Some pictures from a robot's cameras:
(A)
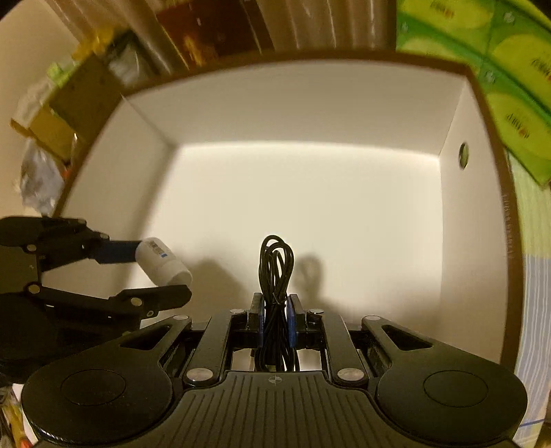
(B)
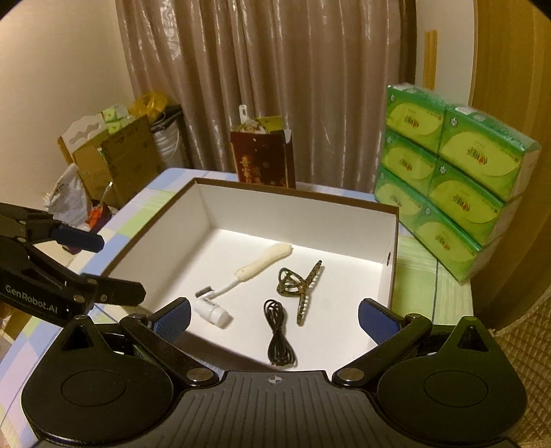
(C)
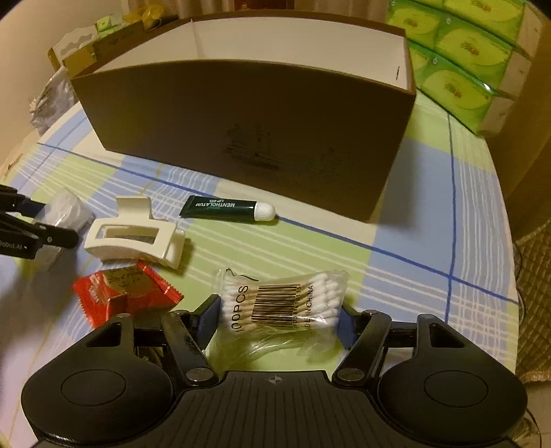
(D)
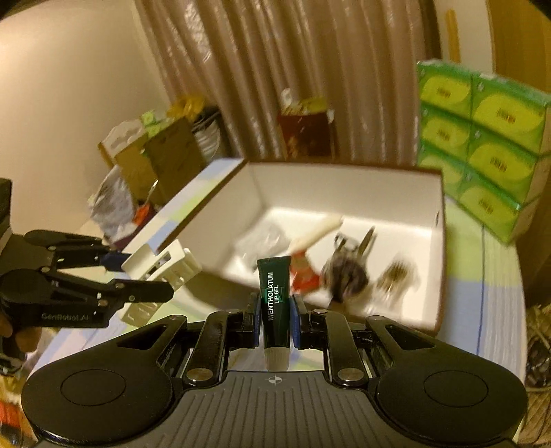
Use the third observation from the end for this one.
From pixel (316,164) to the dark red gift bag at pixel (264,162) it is 109.9 centimetres.
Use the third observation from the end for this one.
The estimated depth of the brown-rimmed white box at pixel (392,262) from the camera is 25.9 centimetres.
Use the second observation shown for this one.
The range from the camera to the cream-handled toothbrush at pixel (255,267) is 39.8 centimetres.
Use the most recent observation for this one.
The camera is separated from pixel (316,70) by 110.0 centimetres.
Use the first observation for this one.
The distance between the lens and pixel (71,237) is 14.6 centimetres.
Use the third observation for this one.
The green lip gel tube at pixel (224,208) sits 20.2 centimetres from the camera.
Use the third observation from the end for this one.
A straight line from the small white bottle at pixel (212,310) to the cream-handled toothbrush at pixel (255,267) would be 9.9 centimetres long.
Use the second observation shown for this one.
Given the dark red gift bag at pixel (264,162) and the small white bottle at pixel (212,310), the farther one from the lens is the dark red gift bag.
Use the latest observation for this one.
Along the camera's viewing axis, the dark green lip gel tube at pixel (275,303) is 11.8 centimetres out.
